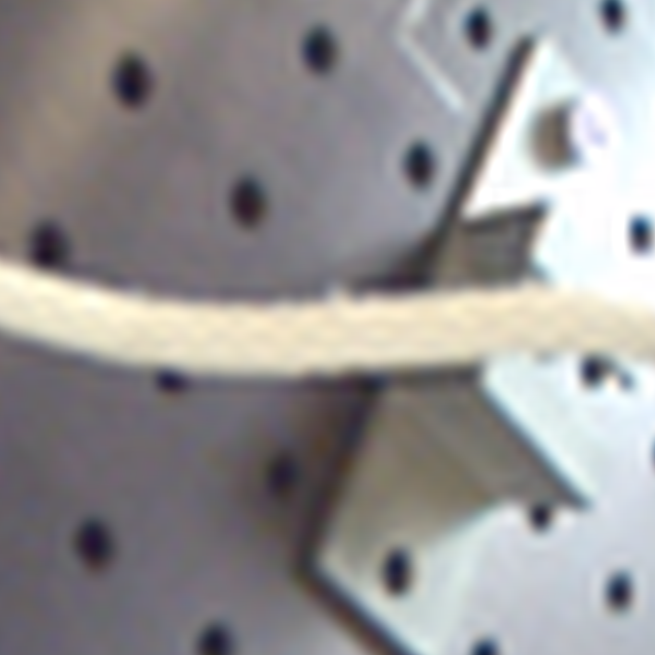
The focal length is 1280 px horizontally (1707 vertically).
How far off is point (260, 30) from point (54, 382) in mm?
56

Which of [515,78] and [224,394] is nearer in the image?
[224,394]

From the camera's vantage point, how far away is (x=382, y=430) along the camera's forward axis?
21.5cm

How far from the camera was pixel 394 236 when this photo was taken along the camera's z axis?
0.223 metres

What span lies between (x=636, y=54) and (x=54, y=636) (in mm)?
145

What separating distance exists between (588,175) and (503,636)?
6.8cm

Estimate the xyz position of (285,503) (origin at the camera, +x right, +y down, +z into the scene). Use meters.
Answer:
(-0.007, 0.022, 0.212)

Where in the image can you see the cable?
[54,309]

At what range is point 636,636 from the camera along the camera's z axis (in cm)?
24.9

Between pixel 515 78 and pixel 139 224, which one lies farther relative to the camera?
pixel 515 78

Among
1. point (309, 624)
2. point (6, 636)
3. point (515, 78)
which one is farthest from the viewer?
point (515, 78)

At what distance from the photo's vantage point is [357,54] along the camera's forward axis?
0.220 meters

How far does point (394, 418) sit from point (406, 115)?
0.041 meters

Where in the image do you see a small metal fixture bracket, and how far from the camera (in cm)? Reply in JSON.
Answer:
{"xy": [430, 430], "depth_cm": 22.0}

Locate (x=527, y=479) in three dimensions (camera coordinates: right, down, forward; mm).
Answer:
(34, 19, 213)

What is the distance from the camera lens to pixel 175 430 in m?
0.201

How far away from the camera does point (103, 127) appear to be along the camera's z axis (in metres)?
0.196

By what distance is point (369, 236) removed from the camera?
22.0 centimetres

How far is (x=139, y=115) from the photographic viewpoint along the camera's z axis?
7.84 inches
